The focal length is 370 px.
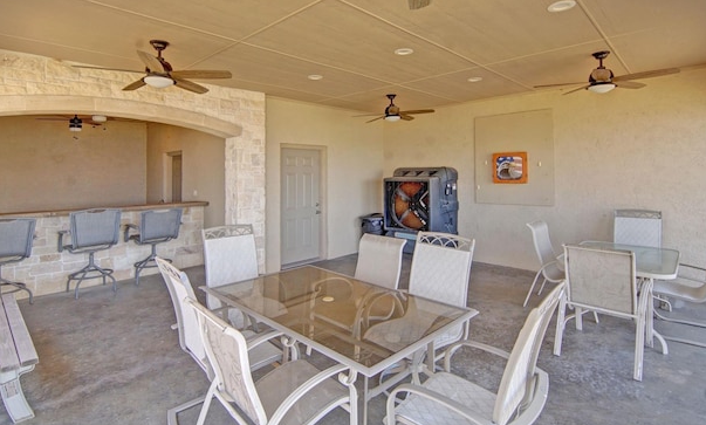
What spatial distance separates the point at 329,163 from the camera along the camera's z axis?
6462 millimetres

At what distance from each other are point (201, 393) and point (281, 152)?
404 centimetres

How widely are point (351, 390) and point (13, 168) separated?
341 inches

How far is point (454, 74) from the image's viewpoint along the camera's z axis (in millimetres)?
4357

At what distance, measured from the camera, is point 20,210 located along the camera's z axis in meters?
7.19

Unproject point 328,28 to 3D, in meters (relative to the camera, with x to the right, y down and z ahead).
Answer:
(-0.20, -1.48, 3.02)

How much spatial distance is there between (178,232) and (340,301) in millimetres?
3607

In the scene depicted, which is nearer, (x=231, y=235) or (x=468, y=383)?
(x=468, y=383)

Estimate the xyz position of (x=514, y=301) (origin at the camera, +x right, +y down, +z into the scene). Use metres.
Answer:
(1.87, 1.03, 4.32)

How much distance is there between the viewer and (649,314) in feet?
10.5

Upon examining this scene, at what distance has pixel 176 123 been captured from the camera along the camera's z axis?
4634 mm

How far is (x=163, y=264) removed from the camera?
2.16 metres

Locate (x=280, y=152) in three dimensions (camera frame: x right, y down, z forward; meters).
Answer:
(-1.12, -0.93, 5.81)

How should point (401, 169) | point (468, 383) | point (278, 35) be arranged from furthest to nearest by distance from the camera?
point (401, 169), point (278, 35), point (468, 383)

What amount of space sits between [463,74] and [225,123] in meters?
3.04

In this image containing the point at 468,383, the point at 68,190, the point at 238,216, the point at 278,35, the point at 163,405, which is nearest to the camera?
the point at 468,383

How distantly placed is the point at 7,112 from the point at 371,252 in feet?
12.0

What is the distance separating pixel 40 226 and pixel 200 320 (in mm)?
4188

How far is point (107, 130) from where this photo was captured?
8.13 m

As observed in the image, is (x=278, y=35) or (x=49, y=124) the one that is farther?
(x=49, y=124)

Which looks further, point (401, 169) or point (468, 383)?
point (401, 169)

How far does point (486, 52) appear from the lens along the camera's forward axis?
357cm

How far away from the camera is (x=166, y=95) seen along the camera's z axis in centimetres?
442
